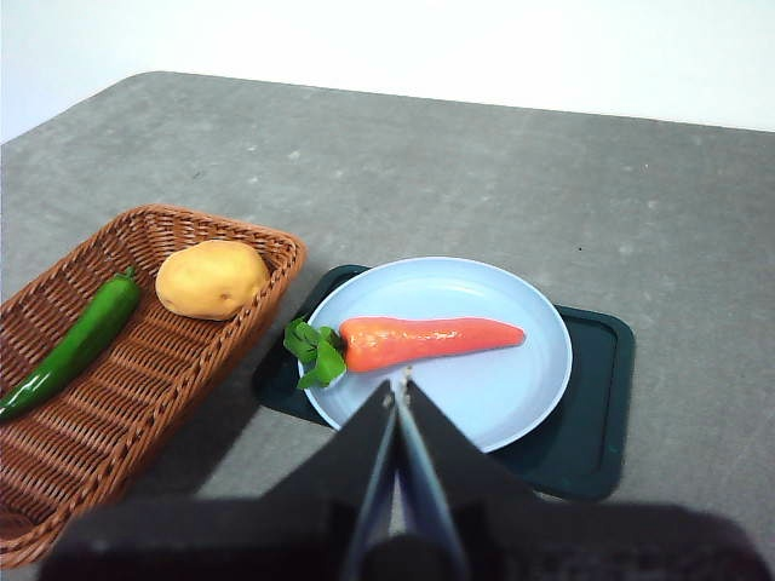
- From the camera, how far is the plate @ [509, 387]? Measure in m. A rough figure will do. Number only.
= 0.39
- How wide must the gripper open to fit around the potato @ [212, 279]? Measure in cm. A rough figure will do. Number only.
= 9
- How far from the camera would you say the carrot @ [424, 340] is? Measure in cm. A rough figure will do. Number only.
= 40
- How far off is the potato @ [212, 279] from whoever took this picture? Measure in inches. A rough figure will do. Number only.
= 16
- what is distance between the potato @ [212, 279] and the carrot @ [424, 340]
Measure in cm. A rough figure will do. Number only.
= 17
